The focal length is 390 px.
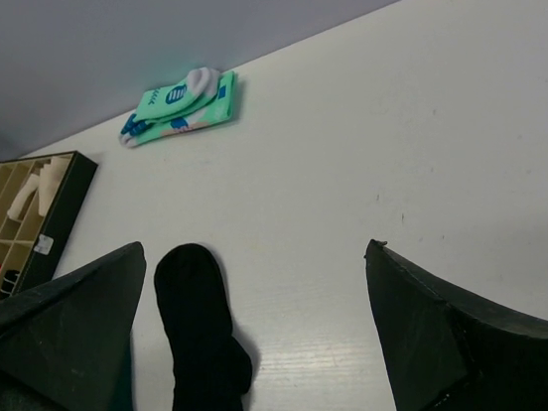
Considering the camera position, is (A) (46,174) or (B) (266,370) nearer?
(B) (266,370)

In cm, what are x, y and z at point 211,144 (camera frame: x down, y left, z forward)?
(-9.1, 9.3, 58.1)

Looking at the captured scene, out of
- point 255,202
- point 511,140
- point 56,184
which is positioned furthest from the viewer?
point 56,184

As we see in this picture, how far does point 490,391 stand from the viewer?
0.07 metres

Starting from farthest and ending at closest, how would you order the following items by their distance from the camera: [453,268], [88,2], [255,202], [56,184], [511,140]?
[56,184]
[88,2]
[255,202]
[511,140]
[453,268]

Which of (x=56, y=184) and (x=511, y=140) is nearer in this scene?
(x=511, y=140)

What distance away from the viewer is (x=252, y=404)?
387 millimetres

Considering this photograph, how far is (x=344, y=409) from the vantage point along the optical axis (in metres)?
0.35

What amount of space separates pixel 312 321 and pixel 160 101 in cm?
44.1

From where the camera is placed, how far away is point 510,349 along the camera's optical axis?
60 mm

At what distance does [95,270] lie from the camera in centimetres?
11.2

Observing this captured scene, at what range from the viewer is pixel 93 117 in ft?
2.48

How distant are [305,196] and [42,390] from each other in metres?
0.40

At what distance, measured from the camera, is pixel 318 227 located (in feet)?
1.44

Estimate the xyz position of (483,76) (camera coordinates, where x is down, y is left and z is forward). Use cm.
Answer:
(-14.1, -23.0, 42.8)

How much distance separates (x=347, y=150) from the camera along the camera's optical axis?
46.7cm

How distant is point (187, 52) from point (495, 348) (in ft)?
2.10

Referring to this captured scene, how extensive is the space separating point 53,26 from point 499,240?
650 millimetres

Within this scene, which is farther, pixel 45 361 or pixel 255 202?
pixel 255 202

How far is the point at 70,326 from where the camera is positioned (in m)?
0.09

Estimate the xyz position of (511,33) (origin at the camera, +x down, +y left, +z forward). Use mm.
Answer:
(-193, -266, 436)

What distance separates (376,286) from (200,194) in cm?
44.0

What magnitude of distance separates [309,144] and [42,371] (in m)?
0.44
